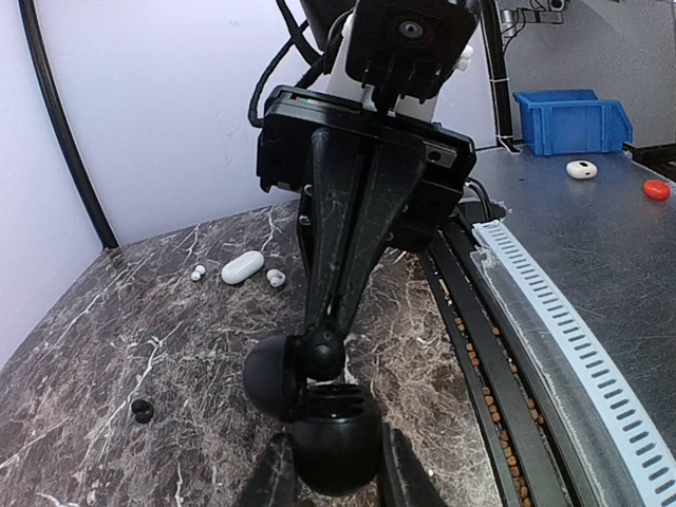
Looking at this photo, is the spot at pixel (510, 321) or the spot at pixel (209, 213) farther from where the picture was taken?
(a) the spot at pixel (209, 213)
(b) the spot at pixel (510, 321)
(a)
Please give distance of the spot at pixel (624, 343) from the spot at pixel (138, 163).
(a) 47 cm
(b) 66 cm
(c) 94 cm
(c)
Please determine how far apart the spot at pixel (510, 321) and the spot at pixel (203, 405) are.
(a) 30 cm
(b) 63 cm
(a)
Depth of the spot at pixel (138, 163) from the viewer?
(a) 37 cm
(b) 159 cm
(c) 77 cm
(c)
